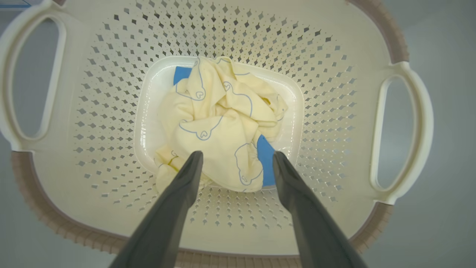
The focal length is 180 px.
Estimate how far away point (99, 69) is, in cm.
18.8
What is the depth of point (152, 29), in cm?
21.2
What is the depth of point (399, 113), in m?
0.313
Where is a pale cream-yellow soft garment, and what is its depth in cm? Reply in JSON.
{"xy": [222, 108], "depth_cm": 22.9}
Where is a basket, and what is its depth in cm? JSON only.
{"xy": [326, 44], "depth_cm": 18.5}
